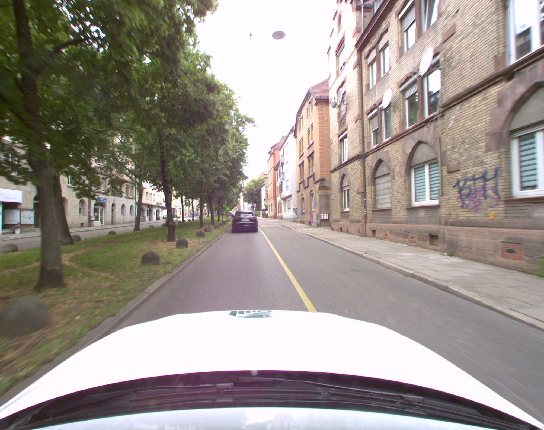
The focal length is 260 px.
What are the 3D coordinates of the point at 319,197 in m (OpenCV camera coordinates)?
(4.25, -1.60, 24.62)

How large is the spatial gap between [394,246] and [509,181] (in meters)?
4.59

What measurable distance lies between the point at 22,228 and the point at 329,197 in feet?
84.6

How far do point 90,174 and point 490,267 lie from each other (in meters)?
10.4

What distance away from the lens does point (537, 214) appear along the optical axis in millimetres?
6476

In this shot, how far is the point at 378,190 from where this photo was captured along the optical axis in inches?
573

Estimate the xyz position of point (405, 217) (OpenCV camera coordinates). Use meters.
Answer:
(5.64, 0.12, 11.88)

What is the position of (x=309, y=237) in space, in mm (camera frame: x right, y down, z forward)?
(2194, 1356, 16264)

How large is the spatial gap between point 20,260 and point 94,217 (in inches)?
1045

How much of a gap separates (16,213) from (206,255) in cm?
2105

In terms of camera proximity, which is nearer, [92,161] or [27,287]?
[27,287]

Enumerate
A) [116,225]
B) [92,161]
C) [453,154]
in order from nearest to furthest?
[92,161] < [453,154] < [116,225]

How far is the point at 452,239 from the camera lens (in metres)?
8.84

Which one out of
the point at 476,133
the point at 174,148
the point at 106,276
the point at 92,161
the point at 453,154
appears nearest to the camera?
the point at 106,276

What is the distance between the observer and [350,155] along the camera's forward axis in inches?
668

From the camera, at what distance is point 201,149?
11746 mm

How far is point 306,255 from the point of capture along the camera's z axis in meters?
9.24

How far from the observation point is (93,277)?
5386 mm

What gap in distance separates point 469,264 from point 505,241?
96 centimetres

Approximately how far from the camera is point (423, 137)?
10531mm

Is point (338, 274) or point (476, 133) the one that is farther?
point (476, 133)

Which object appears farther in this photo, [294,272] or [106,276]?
[294,272]

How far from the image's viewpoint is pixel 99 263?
6687mm
